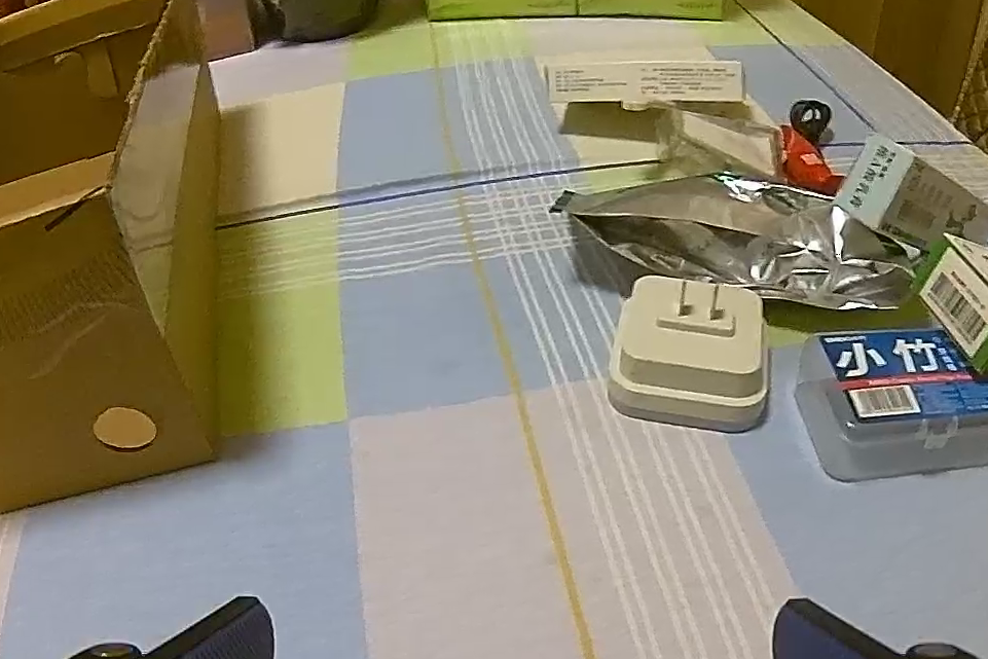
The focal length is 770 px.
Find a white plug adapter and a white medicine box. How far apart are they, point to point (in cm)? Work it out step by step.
White plug adapter: pixel (690, 367), depth: about 29.4 cm
White medicine box: pixel (911, 192), depth: about 30.0 cm
Difference across the image: about 13.3 cm
Depth difference = 30.0 - 29.4 = 0.6 cm
Total distance = sqrt(difference across the image^2 + depth difference^2) = sqrt(13.3^2 + 0.6^2) = 13.3 cm
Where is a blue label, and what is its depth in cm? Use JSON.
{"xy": [911, 403], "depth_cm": 27.0}
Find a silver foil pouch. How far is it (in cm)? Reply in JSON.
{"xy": [736, 244], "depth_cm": 34.3}
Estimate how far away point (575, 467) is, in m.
0.298
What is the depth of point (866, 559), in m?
0.263
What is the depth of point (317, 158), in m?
0.468
